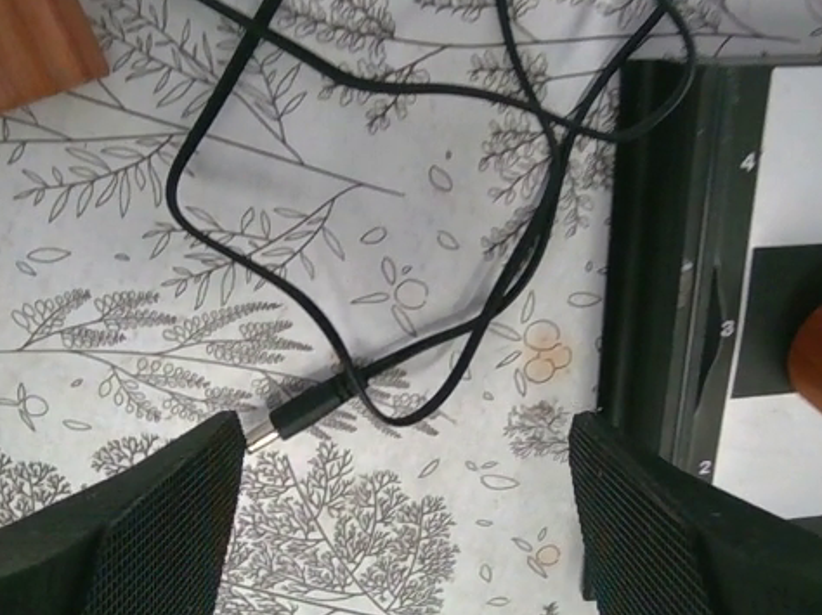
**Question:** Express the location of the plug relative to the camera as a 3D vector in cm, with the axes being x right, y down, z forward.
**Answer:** (-3.1, 2.3, 18.7)

